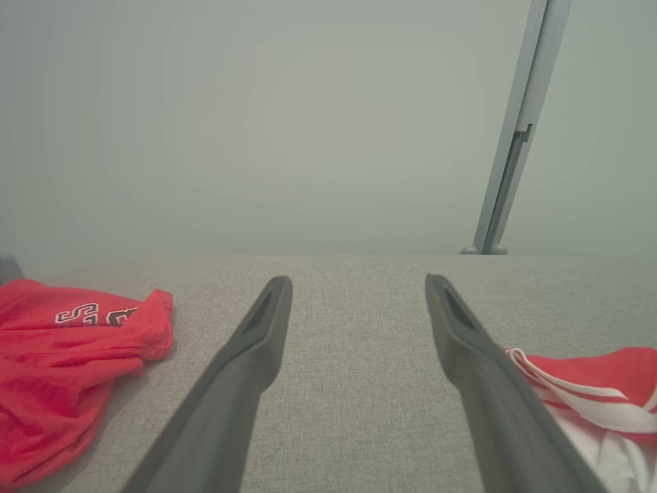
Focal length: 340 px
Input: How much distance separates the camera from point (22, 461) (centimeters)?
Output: 16.2
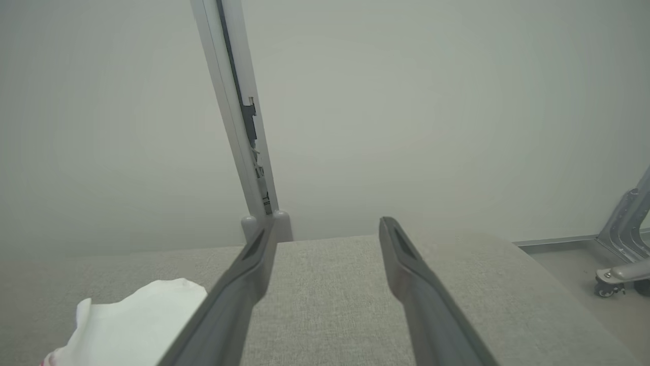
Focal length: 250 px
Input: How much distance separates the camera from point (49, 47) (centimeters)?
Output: 36.0
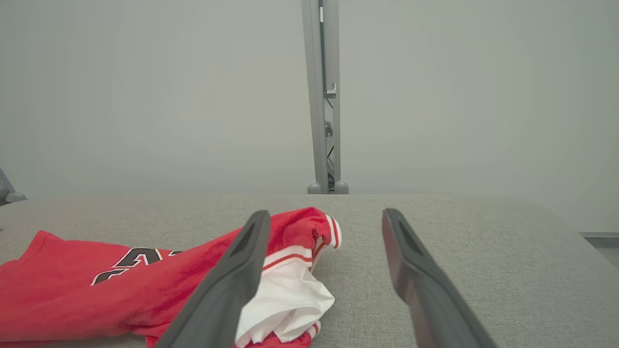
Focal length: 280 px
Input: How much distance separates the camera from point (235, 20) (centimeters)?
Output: 62.3
